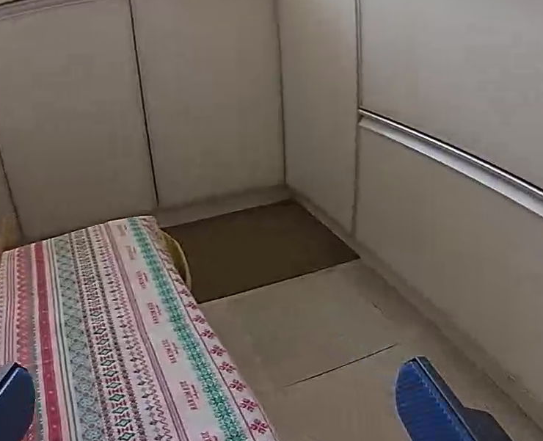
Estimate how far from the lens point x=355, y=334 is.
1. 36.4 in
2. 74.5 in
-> 1
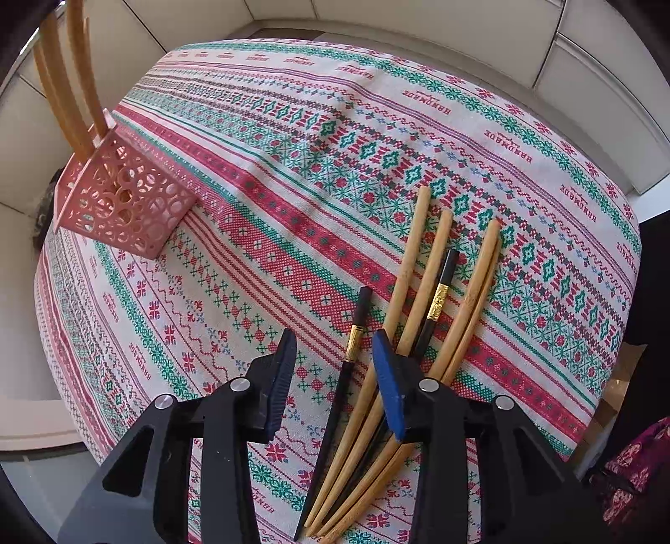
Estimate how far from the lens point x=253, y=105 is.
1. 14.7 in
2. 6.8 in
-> 2
